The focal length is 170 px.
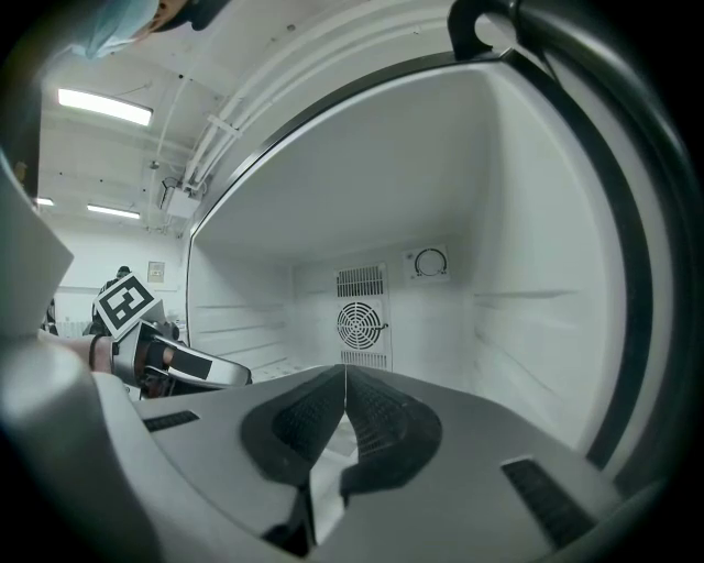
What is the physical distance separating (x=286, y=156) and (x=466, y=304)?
0.252 meters

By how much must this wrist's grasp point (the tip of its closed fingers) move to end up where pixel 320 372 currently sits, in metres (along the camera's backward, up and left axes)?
(0.011, -0.004, 0.009)

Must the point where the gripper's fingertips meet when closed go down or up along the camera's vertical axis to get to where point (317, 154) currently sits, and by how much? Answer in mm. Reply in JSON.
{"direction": "up", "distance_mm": 139}

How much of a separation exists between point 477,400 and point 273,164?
180 millimetres

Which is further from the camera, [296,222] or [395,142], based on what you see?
[296,222]

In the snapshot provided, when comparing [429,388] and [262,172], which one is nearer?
[429,388]

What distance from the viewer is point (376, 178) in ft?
0.396

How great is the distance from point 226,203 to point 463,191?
224mm

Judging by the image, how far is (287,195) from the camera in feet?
0.454

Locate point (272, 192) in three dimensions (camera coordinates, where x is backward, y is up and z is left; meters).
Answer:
(-0.134, 0.080, 0.067)

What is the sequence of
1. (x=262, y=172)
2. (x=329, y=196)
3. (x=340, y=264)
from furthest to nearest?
(x=340, y=264), (x=329, y=196), (x=262, y=172)

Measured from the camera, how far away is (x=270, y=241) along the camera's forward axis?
0.788 feet

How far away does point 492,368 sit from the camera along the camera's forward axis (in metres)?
0.108

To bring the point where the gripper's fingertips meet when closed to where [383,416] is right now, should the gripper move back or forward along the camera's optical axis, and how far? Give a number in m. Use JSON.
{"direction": "back", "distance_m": 0.042}

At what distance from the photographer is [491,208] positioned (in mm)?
93

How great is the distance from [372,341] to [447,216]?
0.676 feet

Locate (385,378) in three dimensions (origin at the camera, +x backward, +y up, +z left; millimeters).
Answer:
(-82, -54, -22)

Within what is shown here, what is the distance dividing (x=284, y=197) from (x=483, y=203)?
0.571 feet

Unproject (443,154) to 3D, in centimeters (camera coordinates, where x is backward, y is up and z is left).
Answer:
(-8.6, 8.5, -6.6)

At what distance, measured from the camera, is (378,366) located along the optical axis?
10.02 inches

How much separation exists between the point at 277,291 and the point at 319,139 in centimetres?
30.5

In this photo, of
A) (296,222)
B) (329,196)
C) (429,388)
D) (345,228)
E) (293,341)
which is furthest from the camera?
(293,341)

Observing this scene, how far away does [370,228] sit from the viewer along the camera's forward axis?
21.0cm

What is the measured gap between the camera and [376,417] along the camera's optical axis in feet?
0.224

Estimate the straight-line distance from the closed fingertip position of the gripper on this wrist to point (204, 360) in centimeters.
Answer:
12.3

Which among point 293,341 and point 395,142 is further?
point 293,341

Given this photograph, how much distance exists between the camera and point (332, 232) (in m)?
0.223
